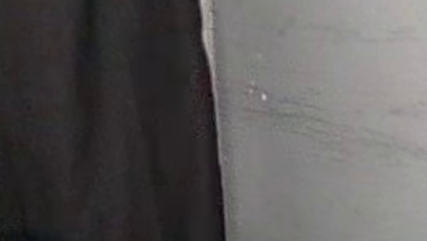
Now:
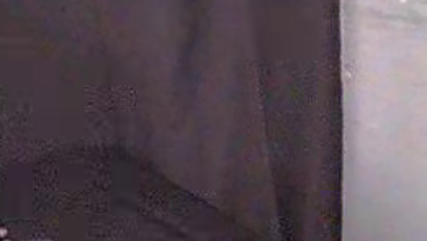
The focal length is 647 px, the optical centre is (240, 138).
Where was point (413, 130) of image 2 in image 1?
[281, 205]
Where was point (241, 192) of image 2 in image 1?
out of view
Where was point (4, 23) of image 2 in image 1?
out of view
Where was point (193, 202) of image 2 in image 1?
out of view
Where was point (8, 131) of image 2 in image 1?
out of view
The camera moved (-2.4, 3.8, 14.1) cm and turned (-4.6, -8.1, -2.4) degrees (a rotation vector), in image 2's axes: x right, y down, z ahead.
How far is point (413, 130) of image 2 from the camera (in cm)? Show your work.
Match in image 1: (281, 205)
Lens distortion: small
Corrected for the turn = (281, 205) rotated by (4.6, 8.1, 2.4) degrees = (372, 157)
Disparity in x = 372 - 413 = -41 px
Pixels from centre = 372 - 240 = 132 px
Depth = (focal length · move right - pixels from centre · move ahead) / disparity = (647 · (-2.4) - 132 · 14.1) / (-41) = (-1552.8 - 1861.2) / (-41) = -3414 / (-41) = 83.3 cm
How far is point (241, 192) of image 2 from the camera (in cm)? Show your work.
Match in image 1: out of view, so can't triangulate
Estimated depth ≈ 93.7 cm
